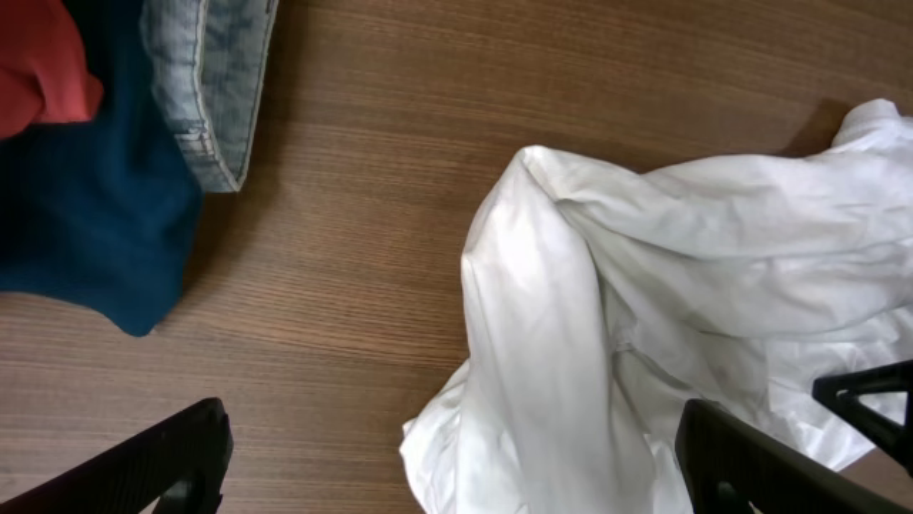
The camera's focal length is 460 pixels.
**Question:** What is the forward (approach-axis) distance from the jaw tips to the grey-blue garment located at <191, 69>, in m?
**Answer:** 0.147 m

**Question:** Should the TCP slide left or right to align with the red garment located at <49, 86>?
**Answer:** left

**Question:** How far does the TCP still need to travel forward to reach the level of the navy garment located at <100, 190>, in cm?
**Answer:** 11.7 cm

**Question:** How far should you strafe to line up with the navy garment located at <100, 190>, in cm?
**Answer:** left 15.2 cm

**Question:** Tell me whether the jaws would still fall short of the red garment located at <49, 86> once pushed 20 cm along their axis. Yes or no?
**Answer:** no

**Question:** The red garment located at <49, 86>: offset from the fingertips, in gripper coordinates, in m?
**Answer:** left 0.150 m, up 0.055 m and forward 0.108 m

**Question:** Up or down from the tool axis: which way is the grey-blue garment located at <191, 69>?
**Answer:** up

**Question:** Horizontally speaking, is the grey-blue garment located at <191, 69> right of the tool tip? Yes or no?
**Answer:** no

